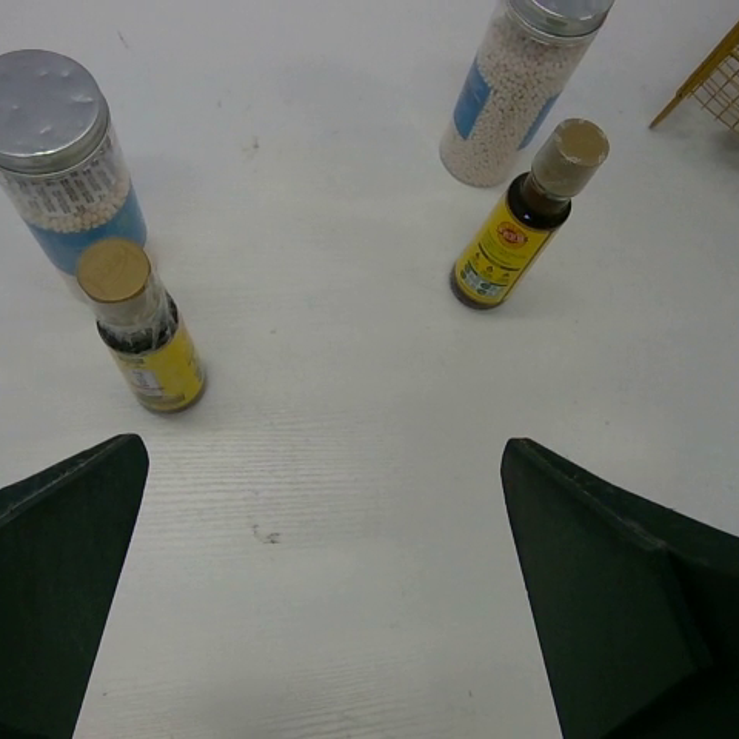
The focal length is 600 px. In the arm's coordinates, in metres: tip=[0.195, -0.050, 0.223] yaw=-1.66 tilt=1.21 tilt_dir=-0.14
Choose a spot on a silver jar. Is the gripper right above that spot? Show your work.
Silver jar: pixel (33, 107)
Spot straight below the gripper: (288, 524)
Offset right in the picture ~ -0.117 m
Offset up in the picture ~ 0.155 m
Picture right, in the arm's axes = (cos(yaw), sin(yaw)) = (cos(-1.66), sin(-1.66)) = (-0.089, -0.996)
Picture up, in the arm's axes = (-sin(yaw), cos(yaw)) = (0.996, -0.089)
Move = offset right * picture right + offset up * picture up = -0.117 * (-0.089, -0.996) + 0.155 * (0.996, -0.089) = (0.165, 0.103) m
New position = tip + move = (0.195, -0.050) + (0.165, 0.103) = (0.360, 0.053) m
Length of the move = sqrt(0.165**2 + 0.103**2) = 0.195 m
Lined up (within 0.02 m)? 0.195 >= 0.02, so no
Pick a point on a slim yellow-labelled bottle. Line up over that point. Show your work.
Slim yellow-labelled bottle: pixel (531, 208)
Spot straight below the gripper: (288, 524)
Offset right in the picture ~ 0.118 m
Offset up in the picture ~ 0.152 m
Picture right, in the arm's axes = (cos(yaw), sin(yaw)) = (cos(-1.66), sin(-1.66)) = (-0.089, -0.996)
Picture up, in the arm's axes = (-sin(yaw), cos(yaw)) = (0.996, -0.089)
Move = offset right * picture right + offset up * picture up = 0.118 * (-0.089, -0.996) + 0.152 * (0.996, -0.089) = (0.141, -0.131) m
New position = tip + move = (0.195, -0.050) + (0.141, -0.131) = (0.336, -0.181) m
Length of the move = sqrt(0.141**2 + (-0.131)**2) = 0.192 m
Lined up to begin with (within 0.02 m)? 0.192 >= 0.02, so no
